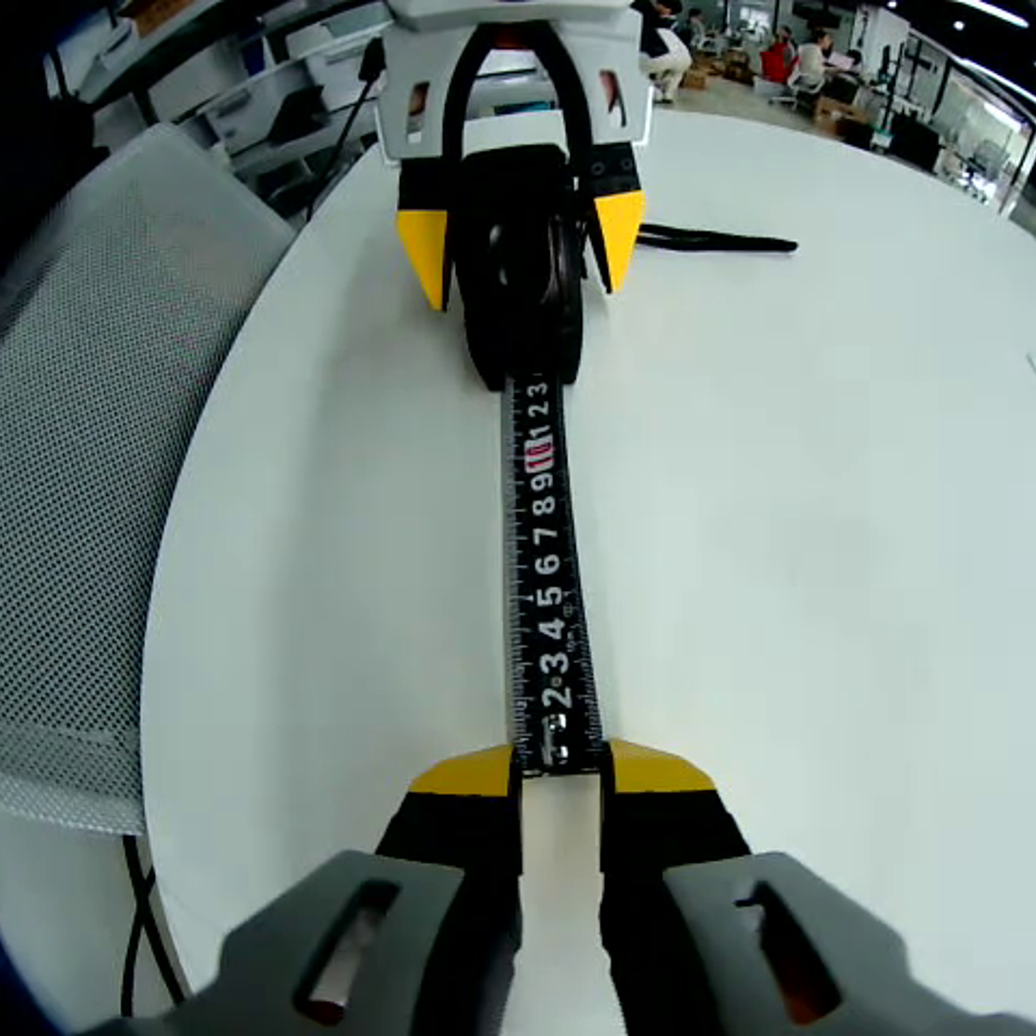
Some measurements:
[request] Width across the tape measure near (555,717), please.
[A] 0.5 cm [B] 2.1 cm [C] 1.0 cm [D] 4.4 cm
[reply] [B]
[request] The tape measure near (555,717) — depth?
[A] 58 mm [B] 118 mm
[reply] [B]
